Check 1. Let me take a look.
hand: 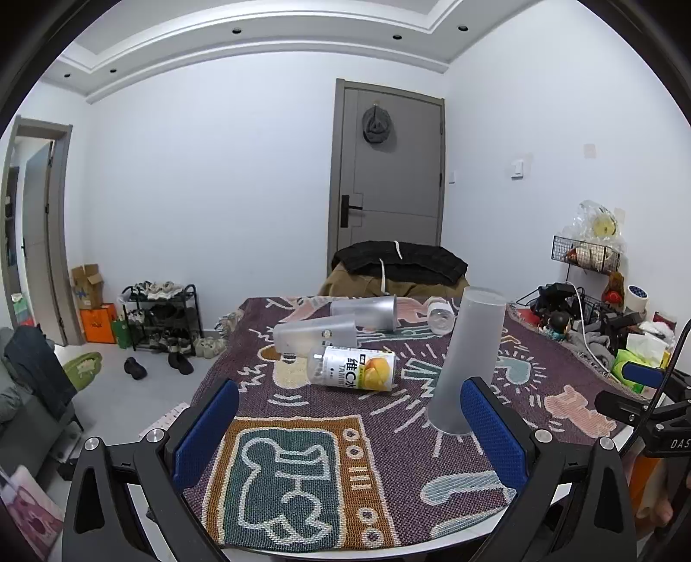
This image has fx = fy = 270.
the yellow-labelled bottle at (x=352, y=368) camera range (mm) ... 374
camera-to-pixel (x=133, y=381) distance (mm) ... 1310
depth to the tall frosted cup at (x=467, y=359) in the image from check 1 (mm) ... 280
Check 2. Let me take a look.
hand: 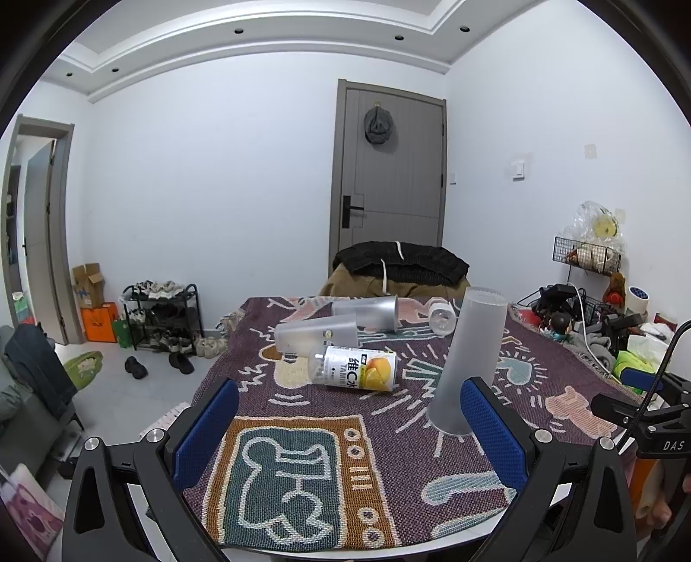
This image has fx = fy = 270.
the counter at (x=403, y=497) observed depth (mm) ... 214
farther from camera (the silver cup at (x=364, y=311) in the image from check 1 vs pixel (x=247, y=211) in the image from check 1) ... pixel (x=247, y=211) in the image from check 1
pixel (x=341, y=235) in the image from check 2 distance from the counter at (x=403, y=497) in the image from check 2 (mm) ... 1793
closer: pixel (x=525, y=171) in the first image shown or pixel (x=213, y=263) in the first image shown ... pixel (x=525, y=171) in the first image shown
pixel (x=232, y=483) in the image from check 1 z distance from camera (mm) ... 213
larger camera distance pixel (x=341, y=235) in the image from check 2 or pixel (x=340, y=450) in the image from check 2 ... pixel (x=341, y=235) in the image from check 2
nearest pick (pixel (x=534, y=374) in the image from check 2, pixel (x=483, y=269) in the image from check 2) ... pixel (x=534, y=374) in the image from check 2
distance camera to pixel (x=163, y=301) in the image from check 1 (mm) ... 1560
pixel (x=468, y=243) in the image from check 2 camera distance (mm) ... 1631
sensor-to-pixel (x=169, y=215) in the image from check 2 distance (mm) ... 1613
